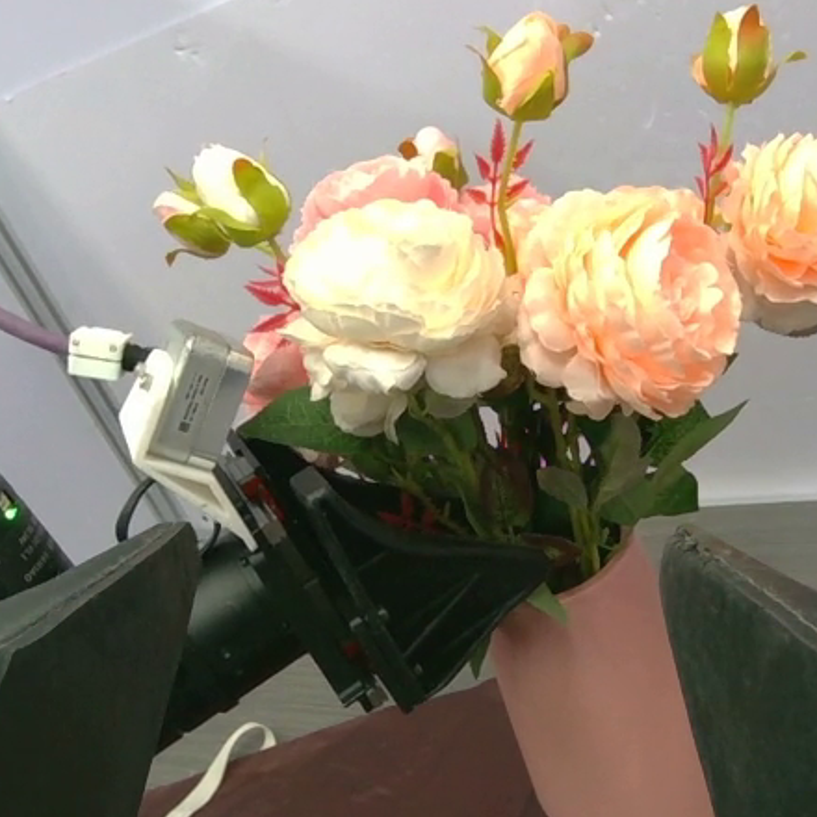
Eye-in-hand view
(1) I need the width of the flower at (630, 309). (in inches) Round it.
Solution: about 3 inches
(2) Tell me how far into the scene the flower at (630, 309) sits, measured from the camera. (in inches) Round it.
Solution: about 9 inches
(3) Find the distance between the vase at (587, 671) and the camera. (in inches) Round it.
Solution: about 15 inches
